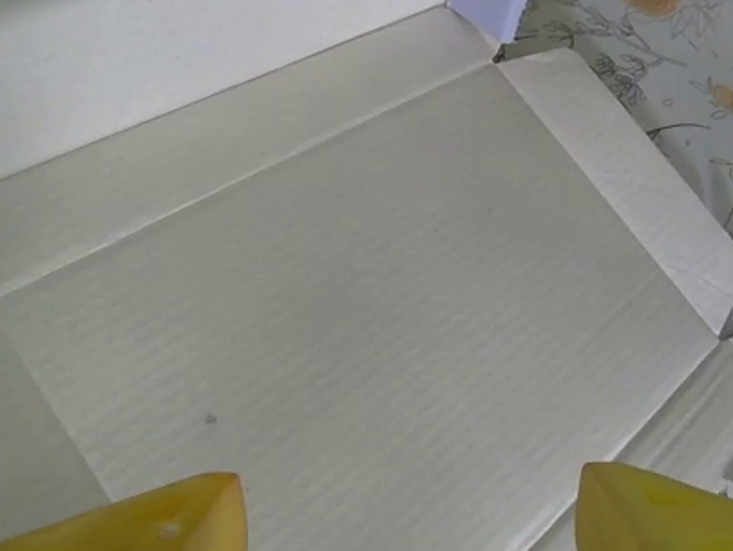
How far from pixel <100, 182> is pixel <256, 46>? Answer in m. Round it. 0.06 metres
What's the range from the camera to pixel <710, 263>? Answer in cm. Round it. 26 centimetres
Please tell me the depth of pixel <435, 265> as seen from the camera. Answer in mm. 222 millimetres
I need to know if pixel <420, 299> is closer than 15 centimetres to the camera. No
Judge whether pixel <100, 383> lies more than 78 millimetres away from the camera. Yes
